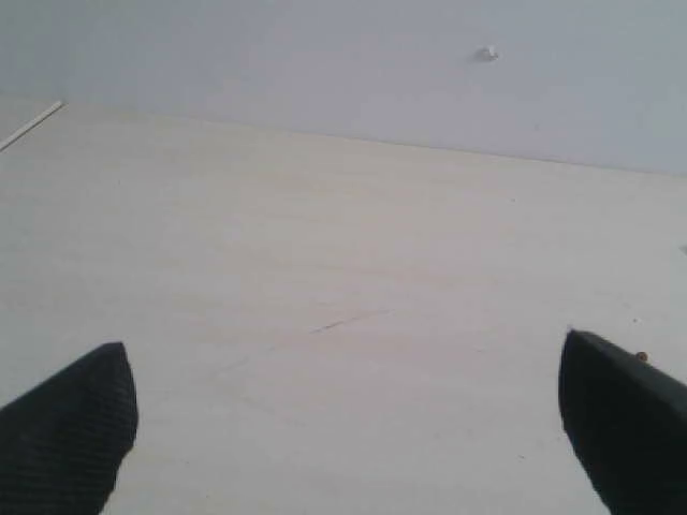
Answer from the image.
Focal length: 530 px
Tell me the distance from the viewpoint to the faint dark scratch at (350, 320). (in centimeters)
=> Around 40.4 centimeters
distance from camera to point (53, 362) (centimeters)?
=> Around 34.2 centimeters
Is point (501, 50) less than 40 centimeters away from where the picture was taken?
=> Nope
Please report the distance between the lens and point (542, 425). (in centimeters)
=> Around 34.0 centimeters
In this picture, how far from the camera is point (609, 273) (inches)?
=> Around 19.4 inches
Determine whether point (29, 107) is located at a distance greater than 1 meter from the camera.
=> Nope
